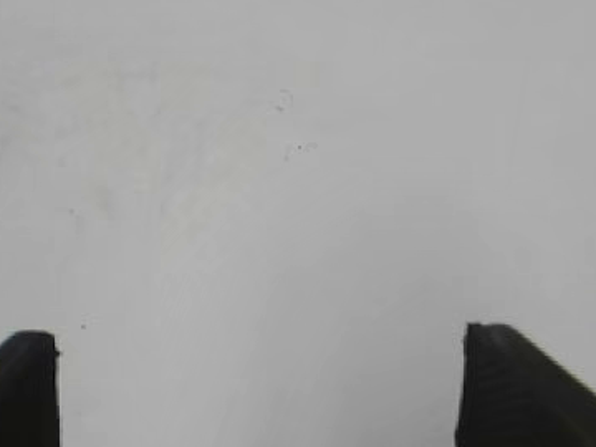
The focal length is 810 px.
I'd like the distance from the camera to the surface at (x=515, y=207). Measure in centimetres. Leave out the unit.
43.7
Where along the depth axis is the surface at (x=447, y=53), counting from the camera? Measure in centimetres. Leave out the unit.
50.9
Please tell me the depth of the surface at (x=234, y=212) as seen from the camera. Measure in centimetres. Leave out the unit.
43.3
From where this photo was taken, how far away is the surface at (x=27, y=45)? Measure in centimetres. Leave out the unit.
50.9
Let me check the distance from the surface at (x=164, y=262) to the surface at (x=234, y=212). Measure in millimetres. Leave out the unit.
47
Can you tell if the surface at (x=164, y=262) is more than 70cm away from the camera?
No.
